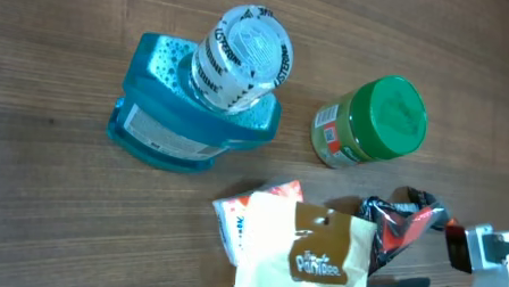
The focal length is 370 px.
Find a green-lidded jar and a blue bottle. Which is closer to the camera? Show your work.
Green-lidded jar: pixel (368, 128), depth ≈ 28.8 cm
Blue bottle: pixel (197, 112), depth ≈ 16.1 cm
Compare the depths: 16.1 < 28.8
Closer to the camera: blue bottle
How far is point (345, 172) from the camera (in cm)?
37.5
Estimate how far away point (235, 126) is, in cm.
17.0
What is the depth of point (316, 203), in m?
0.35
